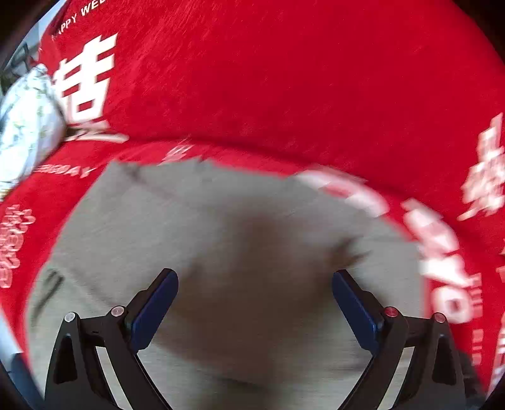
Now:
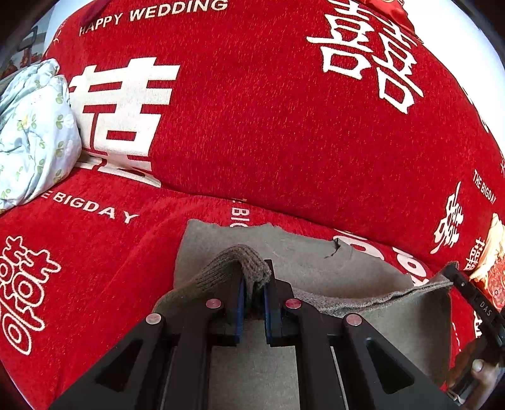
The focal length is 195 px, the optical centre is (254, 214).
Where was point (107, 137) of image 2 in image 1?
[78, 110]
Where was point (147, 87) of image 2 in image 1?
[97, 60]
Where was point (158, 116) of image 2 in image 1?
[106, 80]
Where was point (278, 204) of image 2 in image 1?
[215, 134]
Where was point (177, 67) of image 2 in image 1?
[115, 35]
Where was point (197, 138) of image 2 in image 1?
[127, 89]
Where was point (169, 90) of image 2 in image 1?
[112, 56]
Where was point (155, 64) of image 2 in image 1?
[100, 40]
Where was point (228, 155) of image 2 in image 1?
[153, 93]
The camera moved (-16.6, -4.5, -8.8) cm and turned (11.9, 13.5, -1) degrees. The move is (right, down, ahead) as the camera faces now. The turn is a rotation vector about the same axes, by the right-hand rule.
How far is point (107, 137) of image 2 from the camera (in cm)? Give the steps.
Same point in image 1: (78, 110)
Lens distortion: too large to triangulate
Estimated depth ~ 29.5 cm
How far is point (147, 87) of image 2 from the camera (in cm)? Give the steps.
Same point in image 1: (97, 60)
Lens distortion: too large to triangulate
Estimated depth ~ 27.2 cm
